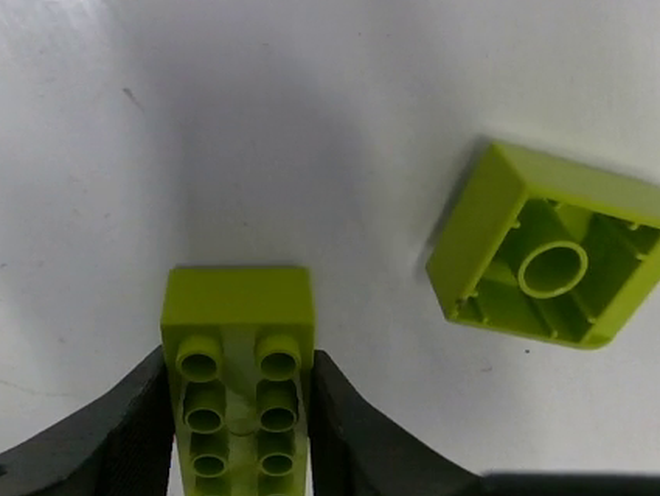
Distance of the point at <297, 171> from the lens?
124 mm.

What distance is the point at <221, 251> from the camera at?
132 mm.

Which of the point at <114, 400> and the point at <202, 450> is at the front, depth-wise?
The point at <114, 400>.

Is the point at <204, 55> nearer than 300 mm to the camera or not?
Yes.

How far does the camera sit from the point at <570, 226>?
120 mm.

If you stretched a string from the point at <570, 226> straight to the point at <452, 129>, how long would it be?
29 mm.

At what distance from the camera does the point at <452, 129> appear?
123 mm.

